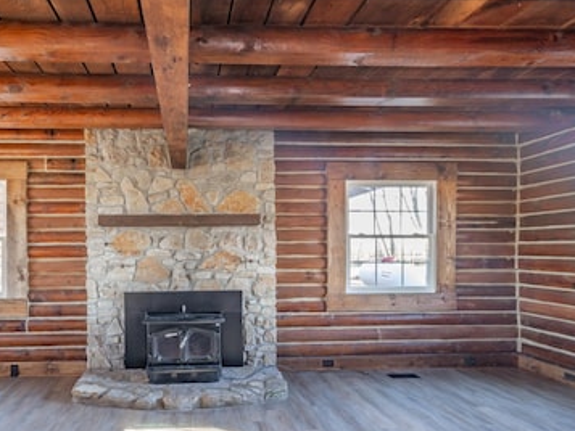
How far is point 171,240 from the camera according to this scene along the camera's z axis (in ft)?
15.9

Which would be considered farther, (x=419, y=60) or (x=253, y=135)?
(x=253, y=135)

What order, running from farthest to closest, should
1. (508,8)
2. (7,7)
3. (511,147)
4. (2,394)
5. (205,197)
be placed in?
(511,147) → (205,197) → (2,394) → (508,8) → (7,7)

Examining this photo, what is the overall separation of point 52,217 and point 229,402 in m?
2.96

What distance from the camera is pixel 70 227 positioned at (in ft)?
15.5

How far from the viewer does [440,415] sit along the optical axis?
13.1 feet

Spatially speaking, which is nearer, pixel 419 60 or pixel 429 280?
pixel 419 60

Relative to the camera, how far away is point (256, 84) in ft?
12.2

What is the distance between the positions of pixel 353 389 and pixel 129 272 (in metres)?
2.76

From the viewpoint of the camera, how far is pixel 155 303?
4662mm

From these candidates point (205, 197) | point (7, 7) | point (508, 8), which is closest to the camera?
point (7, 7)

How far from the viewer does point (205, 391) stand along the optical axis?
3.89m

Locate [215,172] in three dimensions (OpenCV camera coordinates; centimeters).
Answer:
(-89, -49, 506)

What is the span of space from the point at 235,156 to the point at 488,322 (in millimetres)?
3763

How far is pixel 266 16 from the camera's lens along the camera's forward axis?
2863 millimetres

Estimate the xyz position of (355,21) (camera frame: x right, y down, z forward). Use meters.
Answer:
(0.40, -1.25, 3.08)

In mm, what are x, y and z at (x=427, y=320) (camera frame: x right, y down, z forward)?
(1650, 1327, 5655)

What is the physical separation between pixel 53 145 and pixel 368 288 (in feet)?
13.7

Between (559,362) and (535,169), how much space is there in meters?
2.25

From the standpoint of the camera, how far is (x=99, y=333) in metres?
4.51

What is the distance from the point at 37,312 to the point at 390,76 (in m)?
4.43

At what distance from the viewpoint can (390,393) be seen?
14.9ft
